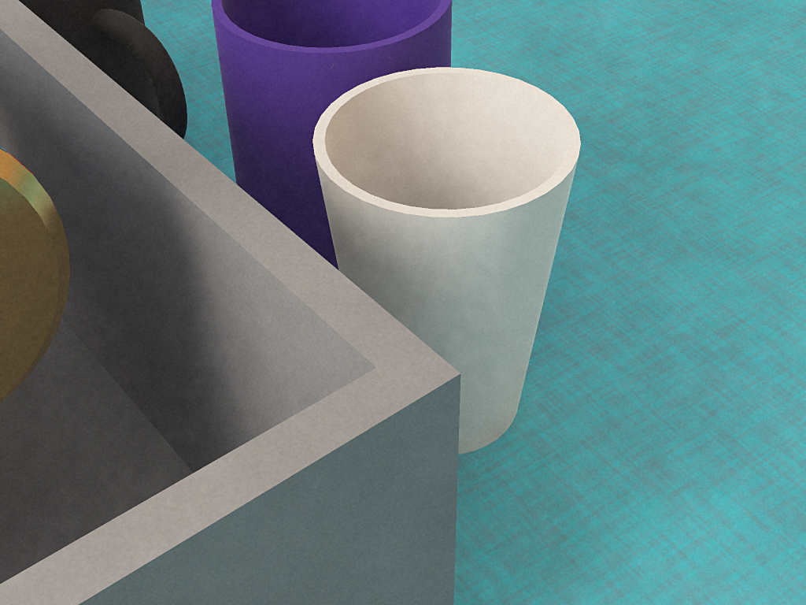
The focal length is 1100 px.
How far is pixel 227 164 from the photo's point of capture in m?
0.445

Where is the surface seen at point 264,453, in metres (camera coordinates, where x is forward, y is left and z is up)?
(0.176, 0.022, -0.024)

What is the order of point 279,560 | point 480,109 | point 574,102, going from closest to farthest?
1. point 279,560
2. point 480,109
3. point 574,102

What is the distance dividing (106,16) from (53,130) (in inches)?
4.64

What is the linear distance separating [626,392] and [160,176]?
0.577ft

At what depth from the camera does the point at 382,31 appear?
372mm

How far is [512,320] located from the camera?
0.964 ft

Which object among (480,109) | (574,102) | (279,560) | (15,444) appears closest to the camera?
(279,560)

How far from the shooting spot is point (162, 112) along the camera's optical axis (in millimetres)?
393

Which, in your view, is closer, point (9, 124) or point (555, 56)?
point (9, 124)

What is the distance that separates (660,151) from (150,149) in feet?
0.861

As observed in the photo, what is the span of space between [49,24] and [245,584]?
0.267m

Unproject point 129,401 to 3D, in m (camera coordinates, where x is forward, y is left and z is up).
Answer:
(0.345, 0.086, -0.031)

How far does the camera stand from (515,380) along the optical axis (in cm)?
32.0

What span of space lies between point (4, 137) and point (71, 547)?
7.81 inches

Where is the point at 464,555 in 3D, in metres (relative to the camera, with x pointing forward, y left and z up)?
(0.304, -0.017, -0.070)

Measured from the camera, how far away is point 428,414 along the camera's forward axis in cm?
18.9

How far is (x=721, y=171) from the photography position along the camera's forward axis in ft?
1.433

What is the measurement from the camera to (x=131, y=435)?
0.334 m

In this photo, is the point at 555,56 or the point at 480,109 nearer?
the point at 480,109

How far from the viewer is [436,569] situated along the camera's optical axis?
22.2cm

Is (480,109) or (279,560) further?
(480,109)
